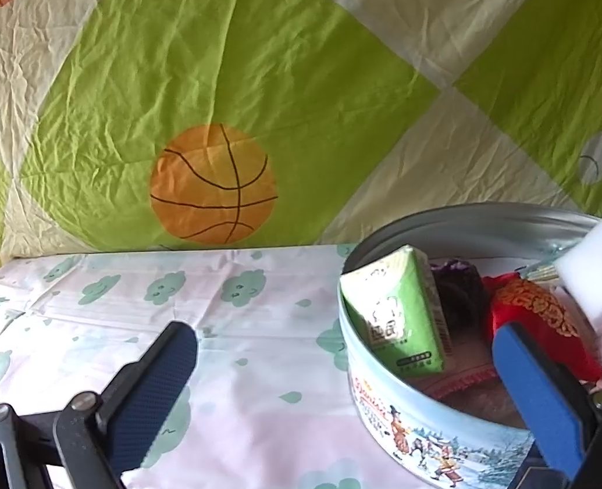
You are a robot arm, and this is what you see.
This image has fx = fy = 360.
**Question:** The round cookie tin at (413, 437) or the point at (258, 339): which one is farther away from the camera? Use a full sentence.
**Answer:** Between the point at (258, 339) and the round cookie tin at (413, 437), the one that lies farther from the camera is the point at (258, 339).

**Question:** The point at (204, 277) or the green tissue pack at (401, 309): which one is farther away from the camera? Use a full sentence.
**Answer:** Between the green tissue pack at (401, 309) and the point at (204, 277), the one that lies farther from the camera is the point at (204, 277).

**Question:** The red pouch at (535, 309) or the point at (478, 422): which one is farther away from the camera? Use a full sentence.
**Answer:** Between the point at (478, 422) and the red pouch at (535, 309), the one that lies farther from the camera is the red pouch at (535, 309).

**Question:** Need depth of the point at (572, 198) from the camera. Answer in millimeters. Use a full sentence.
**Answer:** The point at (572, 198) sits 346 mm from the camera.

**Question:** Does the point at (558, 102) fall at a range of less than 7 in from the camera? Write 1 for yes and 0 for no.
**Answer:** 0

